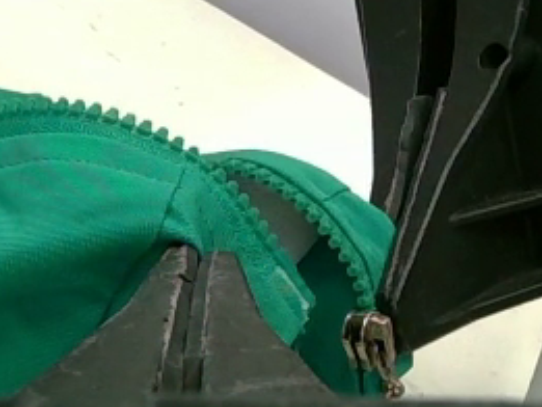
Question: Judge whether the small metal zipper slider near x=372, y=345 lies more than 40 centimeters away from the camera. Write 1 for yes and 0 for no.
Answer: 0

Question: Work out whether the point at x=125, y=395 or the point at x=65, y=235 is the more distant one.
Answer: the point at x=65, y=235

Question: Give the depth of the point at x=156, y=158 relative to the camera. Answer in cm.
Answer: 15.6 centimeters

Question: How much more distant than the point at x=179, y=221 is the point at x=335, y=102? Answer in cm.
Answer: 56.2 centimeters

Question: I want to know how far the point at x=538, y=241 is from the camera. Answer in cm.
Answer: 21.9 centimeters

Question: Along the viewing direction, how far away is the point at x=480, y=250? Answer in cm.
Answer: 20.5 centimeters

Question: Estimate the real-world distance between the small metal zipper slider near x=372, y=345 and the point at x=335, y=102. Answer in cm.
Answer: 54.4 centimeters

